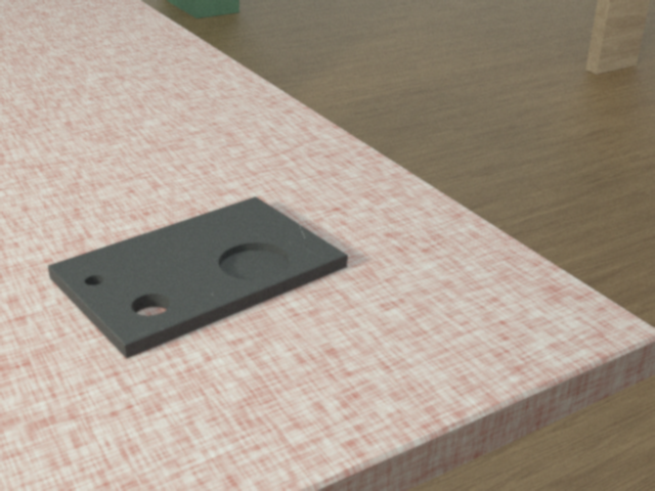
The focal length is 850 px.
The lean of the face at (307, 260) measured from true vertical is 90°.
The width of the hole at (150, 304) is 0.8 inches.
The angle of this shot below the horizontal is 30°.
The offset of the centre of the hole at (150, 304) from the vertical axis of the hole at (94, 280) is 1.7 inches.
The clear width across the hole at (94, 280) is 0.4 inches.
